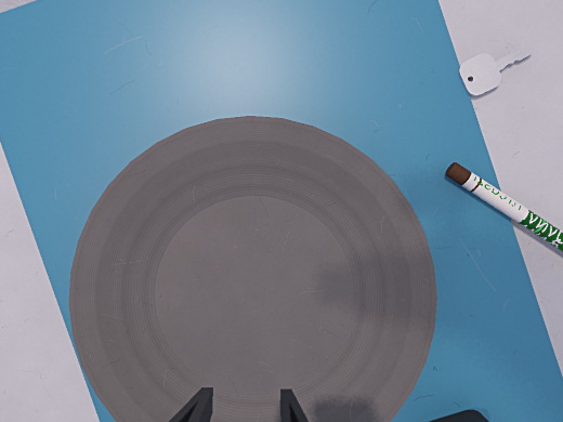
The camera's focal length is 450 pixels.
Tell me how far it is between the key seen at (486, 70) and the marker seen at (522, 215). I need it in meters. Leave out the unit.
0.106

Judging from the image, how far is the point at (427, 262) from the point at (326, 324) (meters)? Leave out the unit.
0.083

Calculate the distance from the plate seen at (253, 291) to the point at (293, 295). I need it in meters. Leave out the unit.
0.029

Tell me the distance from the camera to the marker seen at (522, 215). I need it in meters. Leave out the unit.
0.320

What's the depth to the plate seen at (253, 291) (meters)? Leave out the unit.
0.327

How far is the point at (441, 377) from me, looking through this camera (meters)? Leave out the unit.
0.331

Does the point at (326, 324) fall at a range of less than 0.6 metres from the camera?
Yes.

